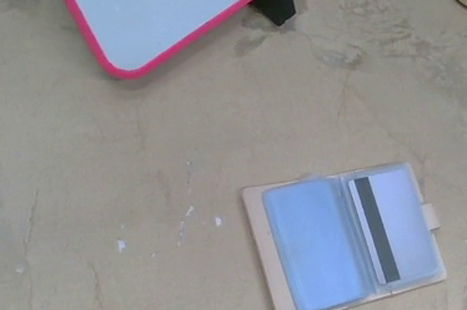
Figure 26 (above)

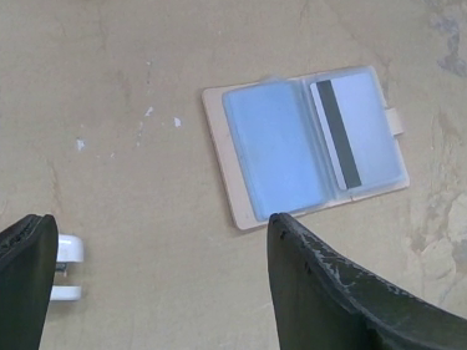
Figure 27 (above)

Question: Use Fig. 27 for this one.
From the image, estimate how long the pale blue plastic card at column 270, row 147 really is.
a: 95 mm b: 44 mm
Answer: a

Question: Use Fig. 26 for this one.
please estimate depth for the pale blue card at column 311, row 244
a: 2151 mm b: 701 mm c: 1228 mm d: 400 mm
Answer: d

